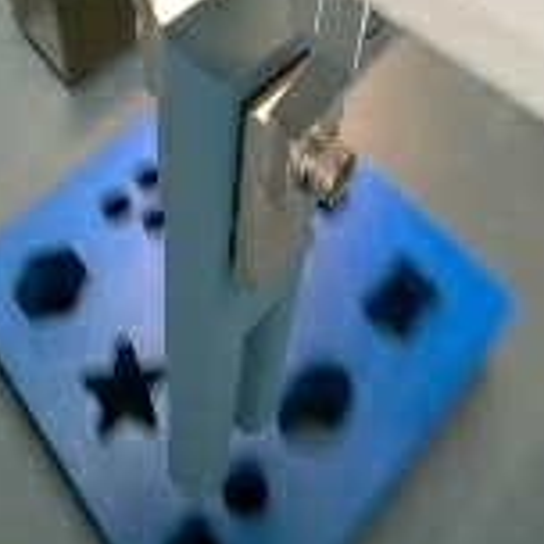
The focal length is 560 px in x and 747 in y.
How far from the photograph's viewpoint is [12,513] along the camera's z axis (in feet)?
0.950

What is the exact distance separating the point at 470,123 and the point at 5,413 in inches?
14.95

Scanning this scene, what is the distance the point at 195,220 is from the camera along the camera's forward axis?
0.459 ft

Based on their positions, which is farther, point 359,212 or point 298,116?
point 359,212

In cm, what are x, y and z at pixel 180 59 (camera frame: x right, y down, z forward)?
(-1.9, -3.2, 11.5)

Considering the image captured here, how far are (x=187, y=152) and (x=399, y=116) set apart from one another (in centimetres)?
36.5

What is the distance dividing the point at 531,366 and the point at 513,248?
0.234ft

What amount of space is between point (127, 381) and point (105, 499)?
0.054m

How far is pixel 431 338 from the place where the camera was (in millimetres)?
313

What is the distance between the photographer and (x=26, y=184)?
0.401m

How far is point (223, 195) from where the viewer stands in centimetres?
13.3

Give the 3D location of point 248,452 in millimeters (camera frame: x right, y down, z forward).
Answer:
(-12, 66, 270)

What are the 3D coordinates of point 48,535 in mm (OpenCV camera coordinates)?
(-122, 108, 287)

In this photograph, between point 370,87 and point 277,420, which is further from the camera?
point 370,87

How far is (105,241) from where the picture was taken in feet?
1.053

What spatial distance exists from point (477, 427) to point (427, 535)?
63 mm

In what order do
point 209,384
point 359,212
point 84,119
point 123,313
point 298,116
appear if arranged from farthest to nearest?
point 84,119, point 359,212, point 123,313, point 209,384, point 298,116

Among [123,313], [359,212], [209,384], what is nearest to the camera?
[209,384]

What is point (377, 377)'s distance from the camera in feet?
0.977

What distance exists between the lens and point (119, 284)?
307mm

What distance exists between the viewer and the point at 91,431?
0.266 metres

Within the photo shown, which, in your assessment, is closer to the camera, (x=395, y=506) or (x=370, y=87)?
(x=395, y=506)

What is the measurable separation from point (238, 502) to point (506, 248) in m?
0.245
